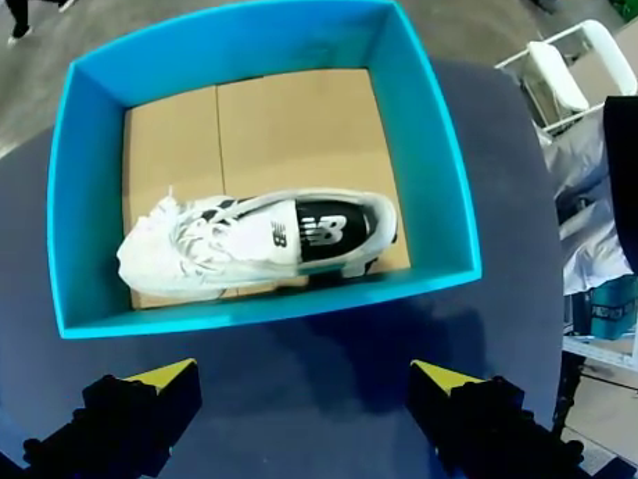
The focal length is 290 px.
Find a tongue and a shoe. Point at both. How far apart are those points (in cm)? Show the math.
Tongue: at (265, 236), depth: about 23.7 cm
Shoe: at (204, 247), depth: about 24.0 cm
Offset across the image: about 5.5 cm
Depth offset = 24.0 - 23.7 = 0.3 cm
Distance = sqrt(offset across the image^2 + depth offset^2) = sqrt(5.5^2 + 0.3^2) = 5.5 cm
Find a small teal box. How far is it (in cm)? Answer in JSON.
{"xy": [253, 39], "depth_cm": 26.0}
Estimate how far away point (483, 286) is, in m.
0.352
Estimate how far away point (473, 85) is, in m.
0.361
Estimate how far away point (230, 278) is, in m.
0.237
